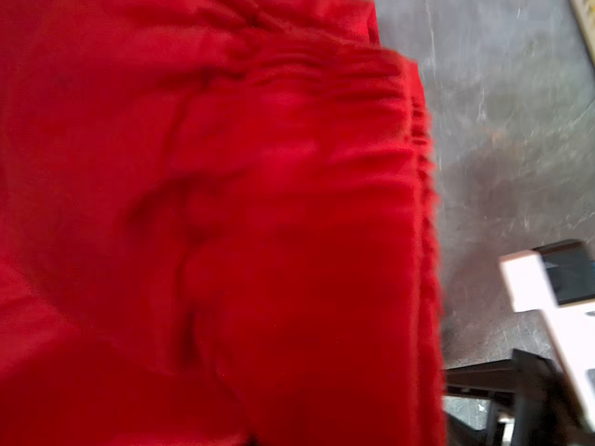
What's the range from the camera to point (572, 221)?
27.2cm
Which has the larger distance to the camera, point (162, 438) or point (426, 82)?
point (426, 82)
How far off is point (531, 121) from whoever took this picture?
25.4cm
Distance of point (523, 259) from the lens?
16.6cm
